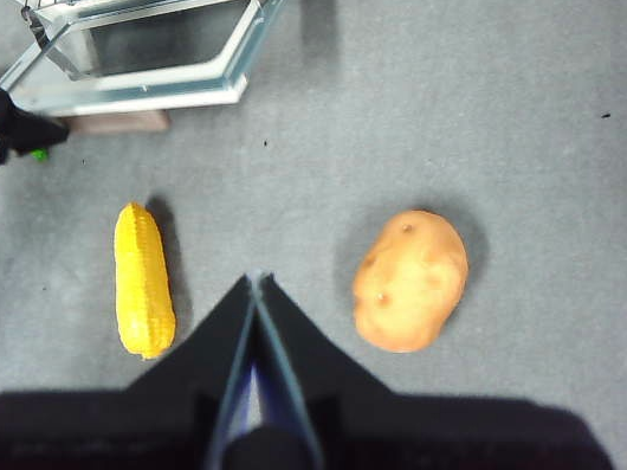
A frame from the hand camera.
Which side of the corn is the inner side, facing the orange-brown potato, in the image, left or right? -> right
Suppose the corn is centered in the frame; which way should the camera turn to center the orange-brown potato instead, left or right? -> right
